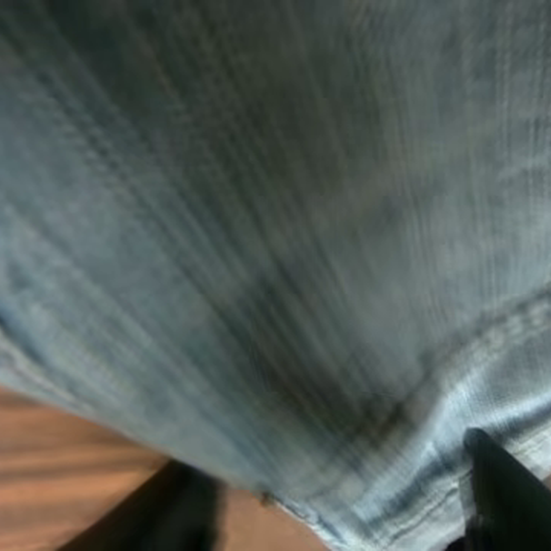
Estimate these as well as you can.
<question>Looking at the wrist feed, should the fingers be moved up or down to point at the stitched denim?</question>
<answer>up</answer>
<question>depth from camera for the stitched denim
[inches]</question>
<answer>2.7</answer>
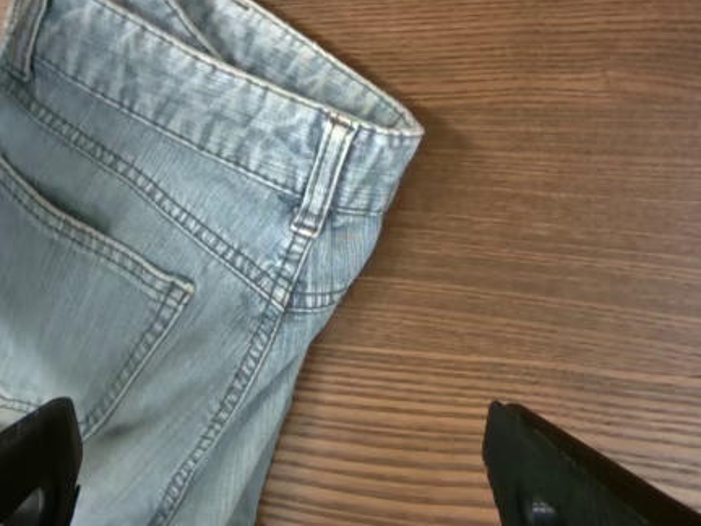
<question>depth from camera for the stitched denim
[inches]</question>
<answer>9.8</answer>
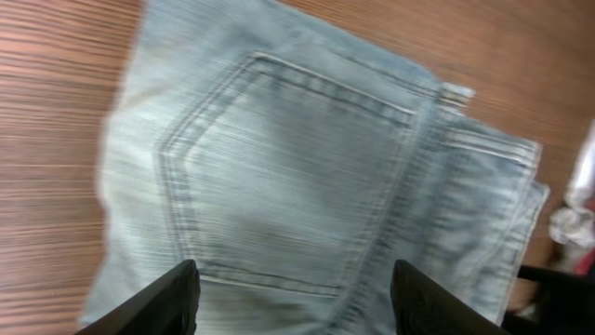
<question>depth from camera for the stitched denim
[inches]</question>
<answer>8.9</answer>
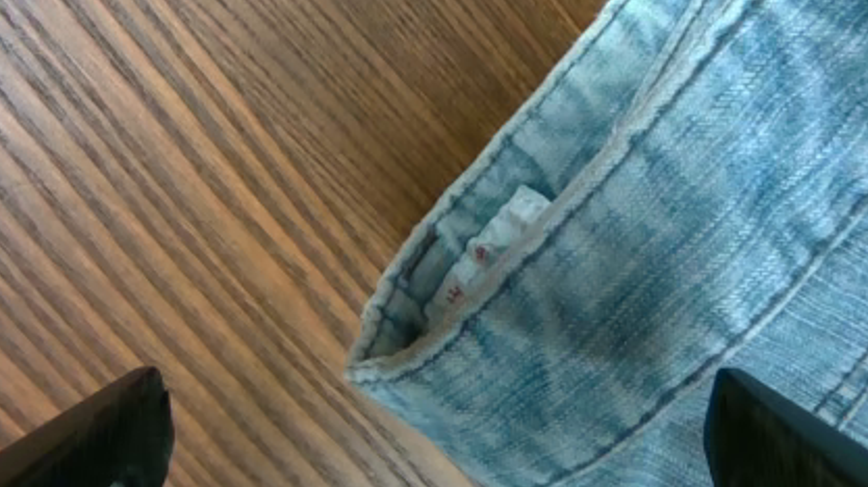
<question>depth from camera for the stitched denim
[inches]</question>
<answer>5.7</answer>
